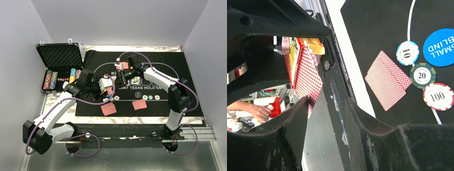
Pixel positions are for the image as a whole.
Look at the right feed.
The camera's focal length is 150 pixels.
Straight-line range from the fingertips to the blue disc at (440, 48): 0.174 m.
